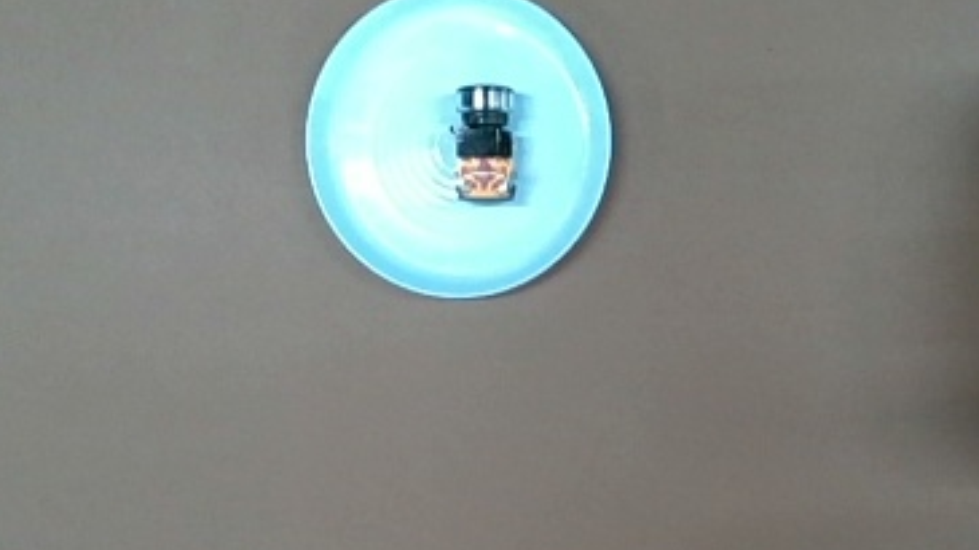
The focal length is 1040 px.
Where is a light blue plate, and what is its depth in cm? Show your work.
Pixel: (382, 116)
Opposite edges: (307, 140), (610, 140)
Apparent size = 610 - 307 = 303 px
Actual size ≈ 18.4 cm
Depth = focal length · actual size / apparent size = 1040 · 18.4 / 303 = 63.2 cm
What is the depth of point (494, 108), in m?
0.61
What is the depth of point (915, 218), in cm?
64.1
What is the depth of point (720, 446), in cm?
66.7
